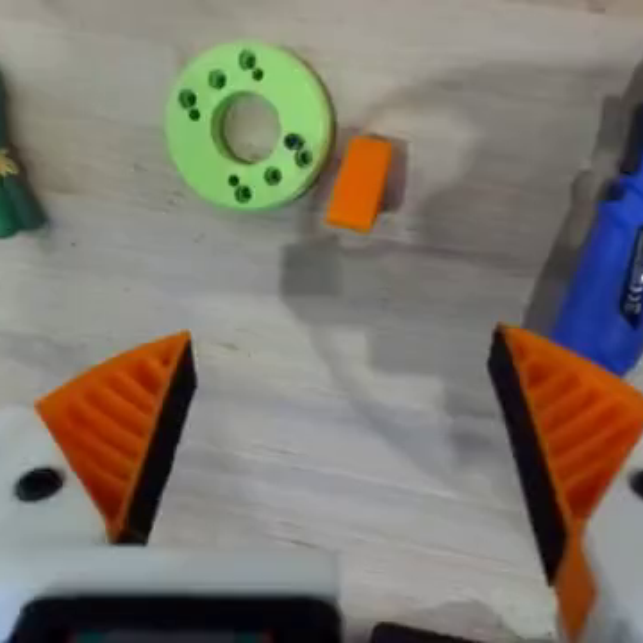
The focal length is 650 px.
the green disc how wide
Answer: About 4in.
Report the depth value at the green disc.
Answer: Roughly 13in.
